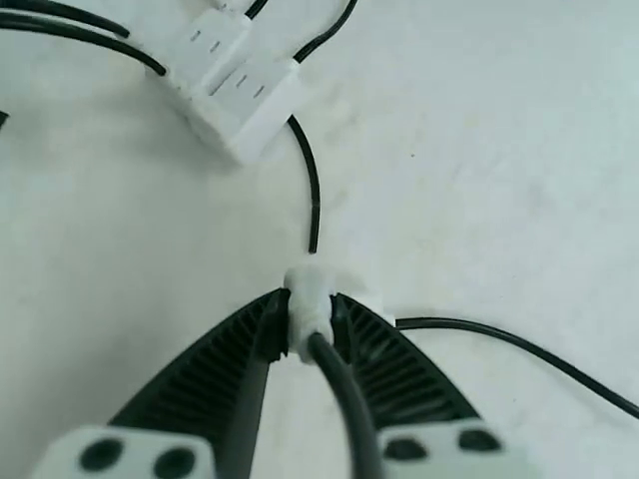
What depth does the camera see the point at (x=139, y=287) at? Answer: 19.8 centimeters
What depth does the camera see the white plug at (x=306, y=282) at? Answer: 13.3 centimeters
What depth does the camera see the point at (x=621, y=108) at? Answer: 24.8 centimeters
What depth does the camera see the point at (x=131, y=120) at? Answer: 21.9 centimeters
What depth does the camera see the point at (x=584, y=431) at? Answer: 19.9 centimeters
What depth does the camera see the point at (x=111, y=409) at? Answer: 18.5 centimeters
